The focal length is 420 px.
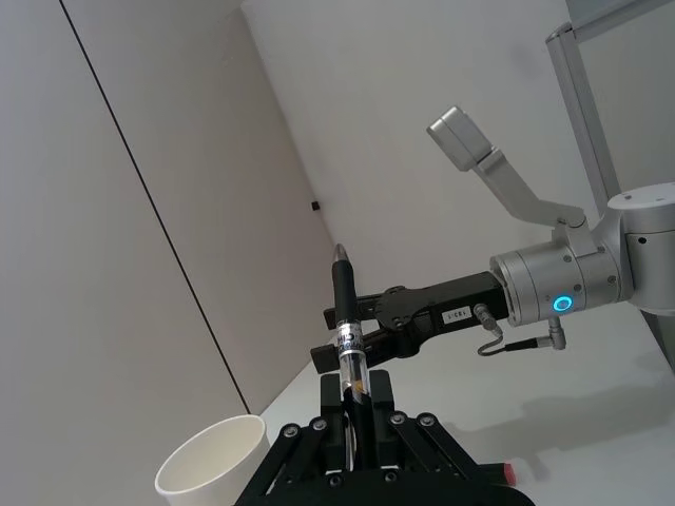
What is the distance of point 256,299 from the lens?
652 millimetres

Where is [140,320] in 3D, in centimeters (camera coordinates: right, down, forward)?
(-23.1, 8.7, 48.1)

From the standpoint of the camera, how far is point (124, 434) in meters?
0.43

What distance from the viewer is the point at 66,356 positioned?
405 millimetres

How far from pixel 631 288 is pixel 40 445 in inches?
19.84

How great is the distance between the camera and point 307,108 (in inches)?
31.81

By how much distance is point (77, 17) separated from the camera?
1.652 ft

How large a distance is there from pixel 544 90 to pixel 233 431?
0.65 meters

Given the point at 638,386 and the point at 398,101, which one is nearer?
the point at 638,386

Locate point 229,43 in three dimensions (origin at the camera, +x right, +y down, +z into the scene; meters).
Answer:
(-0.199, -0.367, 0.747)

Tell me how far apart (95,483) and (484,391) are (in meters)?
0.40

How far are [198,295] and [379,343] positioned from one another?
33.7 cm

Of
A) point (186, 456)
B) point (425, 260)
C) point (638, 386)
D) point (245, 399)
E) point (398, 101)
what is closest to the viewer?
point (186, 456)

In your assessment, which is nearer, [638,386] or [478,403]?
[638,386]

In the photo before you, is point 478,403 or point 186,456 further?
point 478,403

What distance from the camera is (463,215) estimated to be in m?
0.75

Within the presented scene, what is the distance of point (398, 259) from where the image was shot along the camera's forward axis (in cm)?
82.7

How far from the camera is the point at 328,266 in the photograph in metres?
0.85

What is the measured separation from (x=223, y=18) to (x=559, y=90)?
1.938 ft

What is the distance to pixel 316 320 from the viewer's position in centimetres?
76.9

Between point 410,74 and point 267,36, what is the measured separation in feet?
0.97

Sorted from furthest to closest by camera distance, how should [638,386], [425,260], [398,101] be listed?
1. [425,260]
2. [398,101]
3. [638,386]

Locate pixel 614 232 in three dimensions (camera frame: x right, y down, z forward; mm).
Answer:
(195, -10, 292)
